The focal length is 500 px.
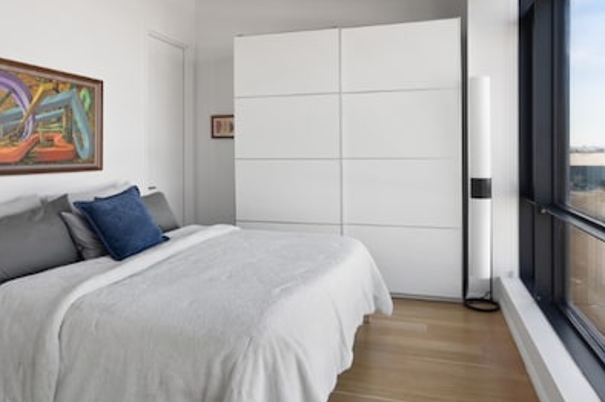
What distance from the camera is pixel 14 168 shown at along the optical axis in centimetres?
290

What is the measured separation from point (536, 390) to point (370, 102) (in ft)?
7.78

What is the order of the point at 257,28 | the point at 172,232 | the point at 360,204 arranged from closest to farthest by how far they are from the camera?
the point at 172,232
the point at 360,204
the point at 257,28

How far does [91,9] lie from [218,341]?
2900 mm

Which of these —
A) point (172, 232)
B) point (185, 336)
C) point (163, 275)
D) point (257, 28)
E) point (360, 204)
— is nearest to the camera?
point (185, 336)

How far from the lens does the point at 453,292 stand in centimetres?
397

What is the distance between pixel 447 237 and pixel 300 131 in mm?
1449

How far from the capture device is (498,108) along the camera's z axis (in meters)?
3.85

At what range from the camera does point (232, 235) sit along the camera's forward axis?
322 cm

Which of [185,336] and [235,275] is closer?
[185,336]

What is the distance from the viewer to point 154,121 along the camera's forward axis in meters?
4.38

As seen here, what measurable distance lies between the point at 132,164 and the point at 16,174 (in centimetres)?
115

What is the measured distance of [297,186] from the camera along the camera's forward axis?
425 cm

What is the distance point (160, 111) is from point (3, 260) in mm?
2506

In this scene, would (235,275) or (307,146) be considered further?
(307,146)

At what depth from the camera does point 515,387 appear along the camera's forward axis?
99.8 inches

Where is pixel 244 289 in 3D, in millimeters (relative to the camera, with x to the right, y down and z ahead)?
(-235, 355, 2037)

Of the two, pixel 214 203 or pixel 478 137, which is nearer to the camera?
pixel 478 137

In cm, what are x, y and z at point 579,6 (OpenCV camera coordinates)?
(146, -103, 270)

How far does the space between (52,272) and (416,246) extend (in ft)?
8.85

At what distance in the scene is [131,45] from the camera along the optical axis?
3.99 m

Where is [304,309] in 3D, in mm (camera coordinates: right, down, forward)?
(6, 409, 1922)

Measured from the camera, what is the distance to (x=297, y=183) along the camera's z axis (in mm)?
4245
